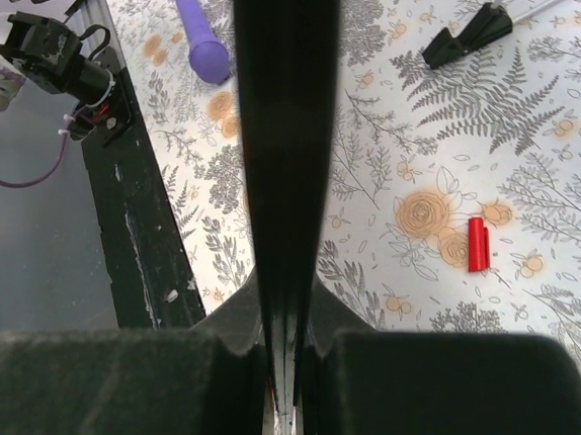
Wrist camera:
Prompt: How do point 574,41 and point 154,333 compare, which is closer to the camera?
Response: Point 154,333

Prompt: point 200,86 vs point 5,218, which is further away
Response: Point 5,218

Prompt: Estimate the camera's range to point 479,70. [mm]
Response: About 340 mm

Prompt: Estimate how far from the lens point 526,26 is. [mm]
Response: About 329 mm

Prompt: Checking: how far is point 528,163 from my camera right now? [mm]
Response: About 300 mm

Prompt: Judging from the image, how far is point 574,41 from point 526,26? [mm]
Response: About 40 mm

